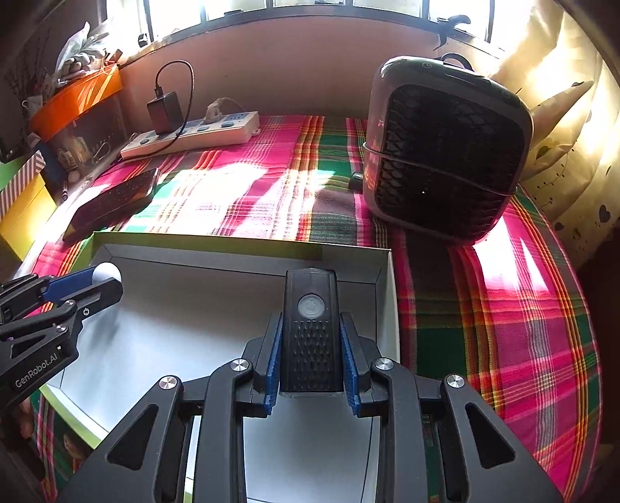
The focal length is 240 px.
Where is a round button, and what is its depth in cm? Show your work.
Location: (312, 306)
Edges: (299, 312), (322, 301)
Apparent span = sqrt((322 - 299)**2 + (312 - 301)**2) = 25 px
Actual span ~ 1.3 cm
Distance = focal length * actual span / apparent span = 240 * 1.3 / 25 = 12.5 cm
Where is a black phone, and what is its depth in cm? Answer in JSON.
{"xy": [112, 201], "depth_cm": 21.8}
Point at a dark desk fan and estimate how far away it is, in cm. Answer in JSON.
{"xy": [446, 151], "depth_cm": 11.8}
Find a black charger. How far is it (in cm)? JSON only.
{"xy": [165, 113], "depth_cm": 27.1}
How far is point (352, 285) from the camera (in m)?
0.151
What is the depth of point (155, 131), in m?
0.325
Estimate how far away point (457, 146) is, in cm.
11.2
